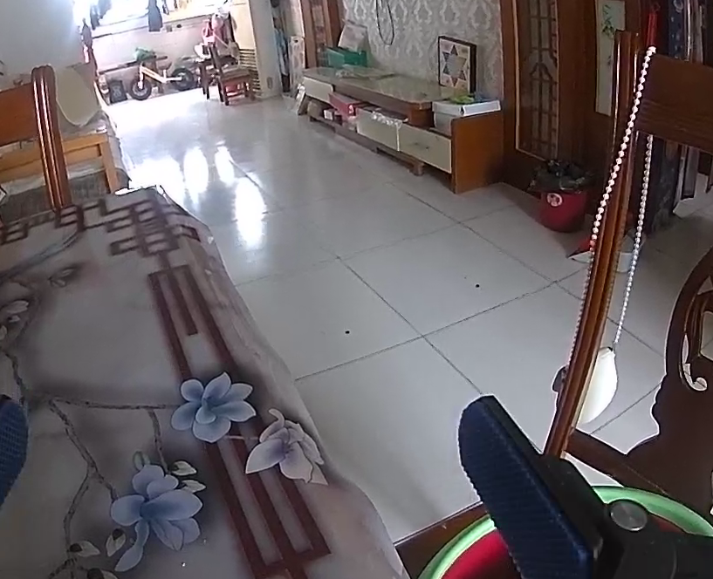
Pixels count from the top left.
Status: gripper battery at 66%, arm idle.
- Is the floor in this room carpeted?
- No, it's covered in shiny pale tiles.
- From the camera, how far is the bin at 470,536? (in m) Reply in plain English.
- 0.3 m.
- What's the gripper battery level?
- 66%
- What distance separates point 650,6 from the camera? (in m) Reply in plain English.
- Estimated at 1.7 m.
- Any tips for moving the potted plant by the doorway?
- Hold the pot, keep it upright.
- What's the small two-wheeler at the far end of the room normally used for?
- It's normally for a young child to ride.
